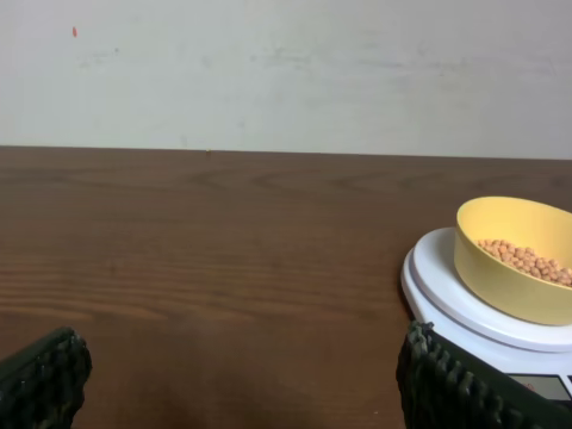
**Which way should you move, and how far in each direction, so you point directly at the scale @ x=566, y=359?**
right 22.8 centimeters, then down 14.0 centimeters

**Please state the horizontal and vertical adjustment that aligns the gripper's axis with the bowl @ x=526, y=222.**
right 24.7 centimeters, then down 8.4 centimeters

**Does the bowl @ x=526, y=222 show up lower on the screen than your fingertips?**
no

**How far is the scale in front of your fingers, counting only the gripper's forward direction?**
13.0 centimeters

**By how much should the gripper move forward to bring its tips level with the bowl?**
23.3 centimeters

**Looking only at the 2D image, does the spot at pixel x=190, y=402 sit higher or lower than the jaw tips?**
lower

